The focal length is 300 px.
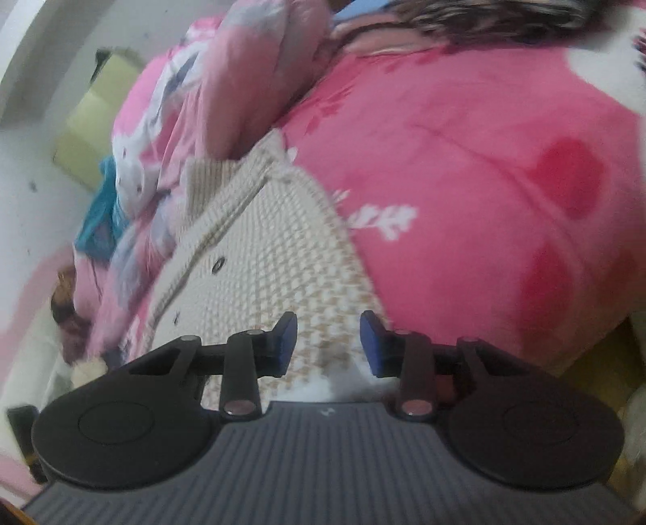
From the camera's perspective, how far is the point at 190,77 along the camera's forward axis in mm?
633

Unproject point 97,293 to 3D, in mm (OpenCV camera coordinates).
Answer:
(-881, 154, 899)

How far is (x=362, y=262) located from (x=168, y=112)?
2.506 feet

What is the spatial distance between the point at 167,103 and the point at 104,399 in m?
0.840

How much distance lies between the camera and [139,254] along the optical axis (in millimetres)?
790

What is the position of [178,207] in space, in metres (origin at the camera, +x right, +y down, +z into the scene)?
(-0.382, -0.118, 0.700)

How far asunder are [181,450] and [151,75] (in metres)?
1.003

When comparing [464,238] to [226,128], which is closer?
[464,238]

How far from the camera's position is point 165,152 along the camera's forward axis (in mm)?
712

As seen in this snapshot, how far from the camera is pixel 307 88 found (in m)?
0.641

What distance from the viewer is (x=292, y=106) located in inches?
24.74

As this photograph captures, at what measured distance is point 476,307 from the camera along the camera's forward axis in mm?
124

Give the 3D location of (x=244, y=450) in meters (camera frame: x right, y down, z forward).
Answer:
(-0.015, 0.035, 0.044)

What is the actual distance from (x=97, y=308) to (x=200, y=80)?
90.3 cm

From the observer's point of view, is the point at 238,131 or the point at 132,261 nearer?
the point at 238,131

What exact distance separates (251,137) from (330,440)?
2.089 feet

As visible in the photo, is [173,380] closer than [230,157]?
Yes

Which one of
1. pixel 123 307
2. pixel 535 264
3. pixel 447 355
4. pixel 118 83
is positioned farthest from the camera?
pixel 118 83

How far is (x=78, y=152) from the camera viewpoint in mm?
1710

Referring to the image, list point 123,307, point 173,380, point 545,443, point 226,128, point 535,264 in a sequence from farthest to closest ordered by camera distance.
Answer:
point 123,307, point 226,128, point 535,264, point 173,380, point 545,443

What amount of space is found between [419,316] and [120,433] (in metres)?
0.133

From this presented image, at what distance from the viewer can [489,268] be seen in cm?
12.8

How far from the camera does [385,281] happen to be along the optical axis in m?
0.167
